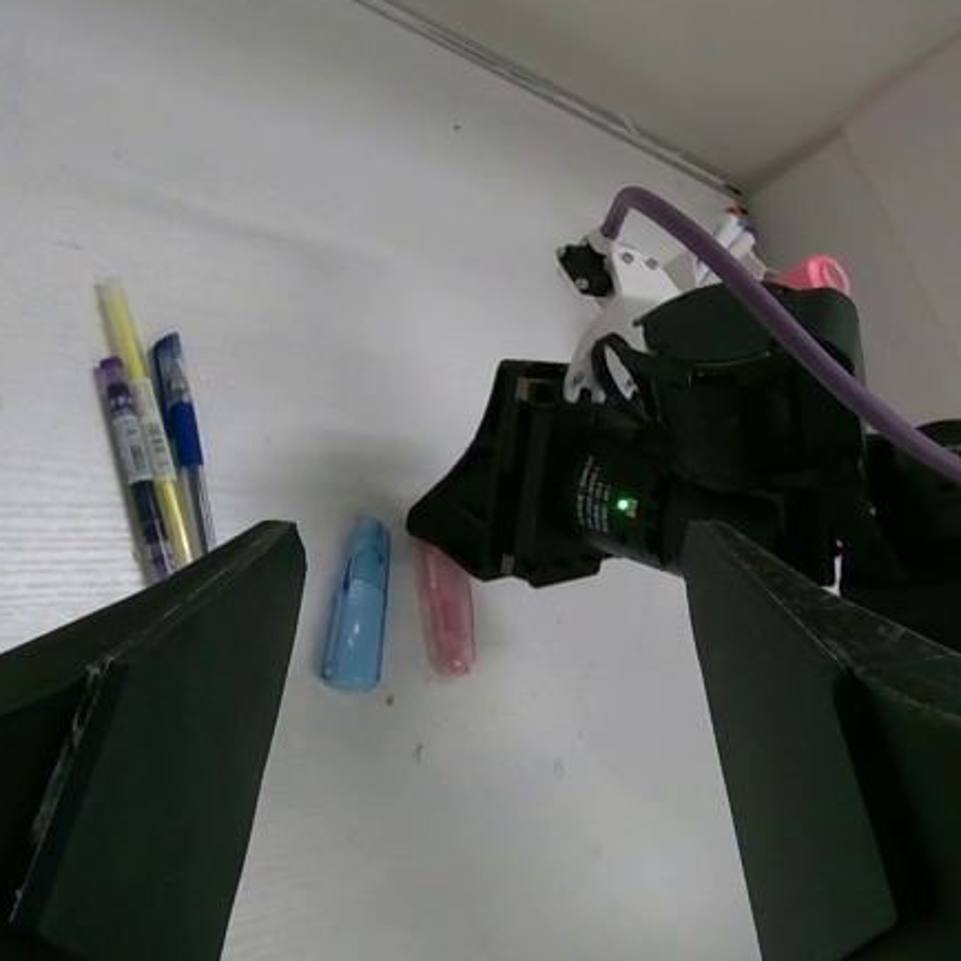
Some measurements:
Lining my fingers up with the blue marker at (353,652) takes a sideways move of 7.0 cm to the left.
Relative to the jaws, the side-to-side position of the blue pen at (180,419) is 14.4 cm to the left.
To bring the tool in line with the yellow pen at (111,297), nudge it left.
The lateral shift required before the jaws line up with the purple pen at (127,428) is 15.9 cm to the left.
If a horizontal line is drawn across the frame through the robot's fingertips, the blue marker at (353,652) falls below it.
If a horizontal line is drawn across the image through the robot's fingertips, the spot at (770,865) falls below it.
